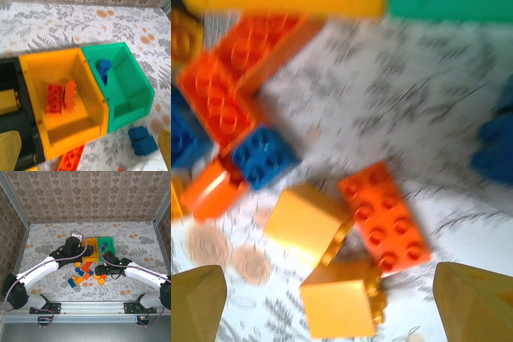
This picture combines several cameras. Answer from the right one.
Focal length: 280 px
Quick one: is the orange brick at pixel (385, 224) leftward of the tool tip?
no

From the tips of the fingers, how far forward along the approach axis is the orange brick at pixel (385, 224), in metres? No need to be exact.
0.06

